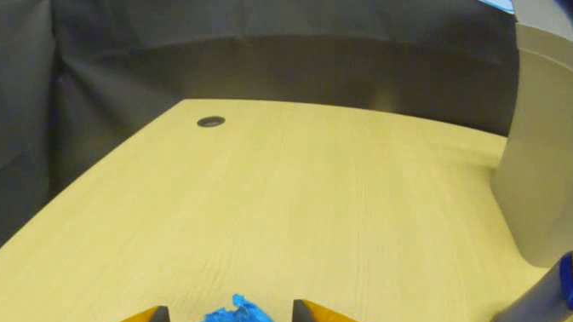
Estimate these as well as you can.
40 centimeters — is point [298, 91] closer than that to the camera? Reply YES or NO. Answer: NO
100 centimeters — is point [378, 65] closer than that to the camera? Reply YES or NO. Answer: YES
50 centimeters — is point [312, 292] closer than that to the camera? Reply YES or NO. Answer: YES
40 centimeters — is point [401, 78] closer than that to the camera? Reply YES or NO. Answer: NO
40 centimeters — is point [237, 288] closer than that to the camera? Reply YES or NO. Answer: YES
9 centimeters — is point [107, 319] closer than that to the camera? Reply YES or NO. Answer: NO
